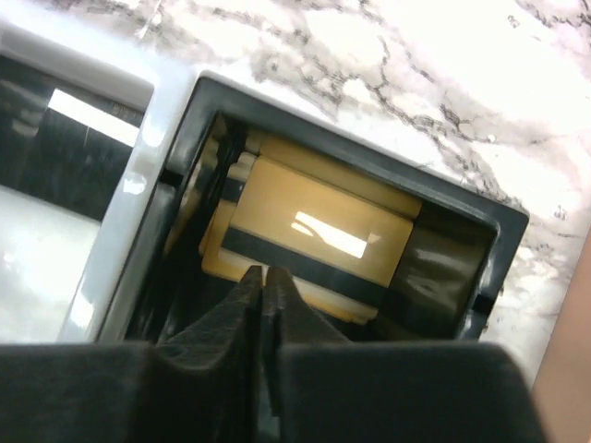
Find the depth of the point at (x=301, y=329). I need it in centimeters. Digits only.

8.6

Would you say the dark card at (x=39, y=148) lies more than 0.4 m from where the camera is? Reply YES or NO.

NO.

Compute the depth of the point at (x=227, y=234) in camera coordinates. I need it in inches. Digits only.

7.6

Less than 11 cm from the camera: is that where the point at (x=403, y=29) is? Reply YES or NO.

NO.

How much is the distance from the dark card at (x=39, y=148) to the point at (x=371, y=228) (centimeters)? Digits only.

16.3

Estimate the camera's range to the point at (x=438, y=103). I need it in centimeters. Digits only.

21.1

